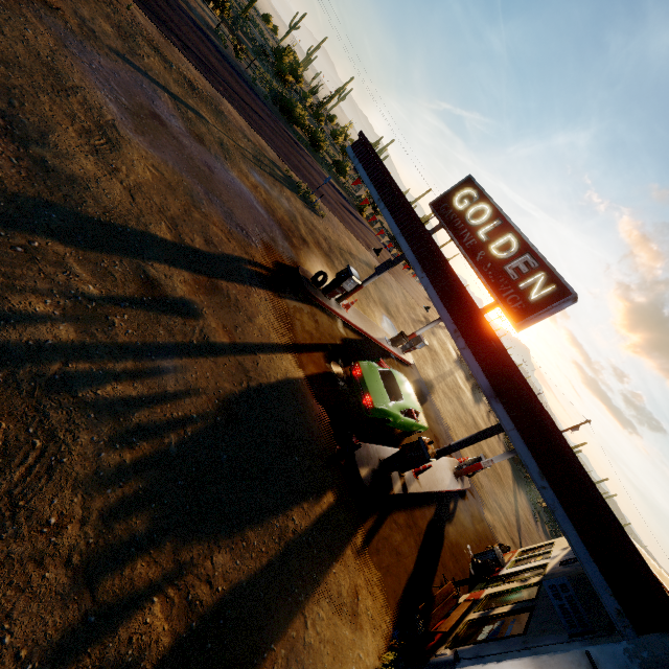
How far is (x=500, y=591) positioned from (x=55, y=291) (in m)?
12.5

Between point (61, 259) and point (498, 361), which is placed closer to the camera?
point (61, 259)

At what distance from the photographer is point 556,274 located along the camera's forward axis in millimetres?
8492

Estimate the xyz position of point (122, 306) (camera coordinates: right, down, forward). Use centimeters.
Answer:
(-363, -48, 574)

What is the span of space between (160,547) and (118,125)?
9.48m

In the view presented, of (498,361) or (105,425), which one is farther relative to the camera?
(498,361)

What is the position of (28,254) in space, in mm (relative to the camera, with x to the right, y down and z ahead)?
(-4481, -1172, 4902)

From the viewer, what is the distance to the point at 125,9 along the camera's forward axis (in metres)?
12.3

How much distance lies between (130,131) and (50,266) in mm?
5662

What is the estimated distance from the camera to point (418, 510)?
11016 mm

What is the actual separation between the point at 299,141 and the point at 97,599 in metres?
31.5

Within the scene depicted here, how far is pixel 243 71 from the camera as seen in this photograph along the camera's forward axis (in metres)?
24.5

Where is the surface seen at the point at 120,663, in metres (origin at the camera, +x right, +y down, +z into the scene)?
(-2.19, 3.37, 3.43)

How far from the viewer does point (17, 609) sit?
3.09 metres

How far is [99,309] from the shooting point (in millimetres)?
5355

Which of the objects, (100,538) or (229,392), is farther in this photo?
(229,392)

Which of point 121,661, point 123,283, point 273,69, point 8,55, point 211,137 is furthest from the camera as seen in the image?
point 273,69

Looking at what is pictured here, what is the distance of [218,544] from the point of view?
4.95 m

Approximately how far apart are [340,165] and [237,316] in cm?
3172

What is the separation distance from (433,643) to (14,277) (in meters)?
10.0

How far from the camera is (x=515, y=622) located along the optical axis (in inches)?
269

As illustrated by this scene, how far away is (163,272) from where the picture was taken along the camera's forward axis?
6.93m

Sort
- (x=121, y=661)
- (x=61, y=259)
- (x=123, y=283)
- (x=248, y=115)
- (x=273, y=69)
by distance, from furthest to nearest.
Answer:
(x=273, y=69), (x=248, y=115), (x=123, y=283), (x=61, y=259), (x=121, y=661)
